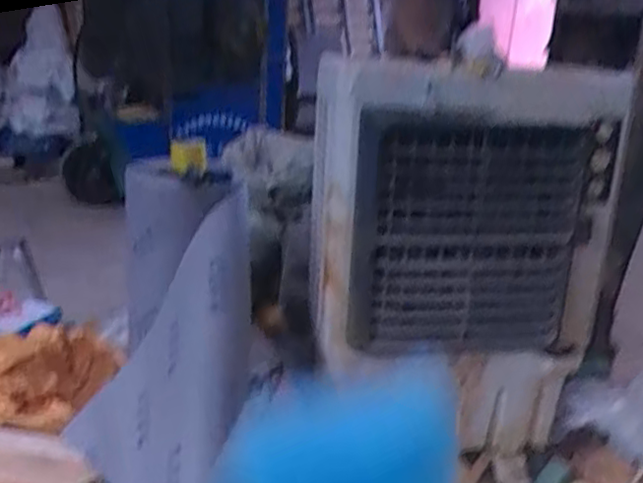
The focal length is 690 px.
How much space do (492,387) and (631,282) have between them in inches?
24.30

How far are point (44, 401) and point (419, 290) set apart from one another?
3.541 ft

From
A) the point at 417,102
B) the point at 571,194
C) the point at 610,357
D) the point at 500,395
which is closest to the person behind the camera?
the point at 417,102

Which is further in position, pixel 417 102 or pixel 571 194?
pixel 571 194

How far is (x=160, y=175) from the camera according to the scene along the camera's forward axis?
66.64 inches

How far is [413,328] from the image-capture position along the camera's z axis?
1.752 meters

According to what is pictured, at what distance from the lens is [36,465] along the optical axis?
172.7 centimetres

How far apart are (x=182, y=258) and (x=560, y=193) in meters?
0.949

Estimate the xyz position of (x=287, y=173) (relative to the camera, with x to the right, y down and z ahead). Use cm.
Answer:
(-11.5, -22.5, 229.6)

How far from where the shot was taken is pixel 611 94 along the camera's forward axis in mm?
1595

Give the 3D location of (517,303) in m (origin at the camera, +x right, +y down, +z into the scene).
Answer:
(0.503, 0.158, 1.751)

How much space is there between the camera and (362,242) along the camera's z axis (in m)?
1.666

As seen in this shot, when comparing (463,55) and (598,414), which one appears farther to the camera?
(598,414)

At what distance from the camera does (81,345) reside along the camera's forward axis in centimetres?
222.8

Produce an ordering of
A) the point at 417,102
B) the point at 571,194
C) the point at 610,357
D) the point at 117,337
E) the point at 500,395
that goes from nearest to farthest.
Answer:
1. the point at 417,102
2. the point at 571,194
3. the point at 500,395
4. the point at 610,357
5. the point at 117,337

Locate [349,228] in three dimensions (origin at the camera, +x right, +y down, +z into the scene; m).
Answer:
(0.073, -0.035, 1.805)

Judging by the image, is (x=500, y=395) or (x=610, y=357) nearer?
(x=500, y=395)

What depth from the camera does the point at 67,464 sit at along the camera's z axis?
1.715 metres

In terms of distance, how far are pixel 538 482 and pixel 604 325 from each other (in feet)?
1.747

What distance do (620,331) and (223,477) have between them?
4.381 ft

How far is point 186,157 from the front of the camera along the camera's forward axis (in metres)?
1.655

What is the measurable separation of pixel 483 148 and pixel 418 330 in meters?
0.498

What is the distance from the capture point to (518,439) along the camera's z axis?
79.87 inches
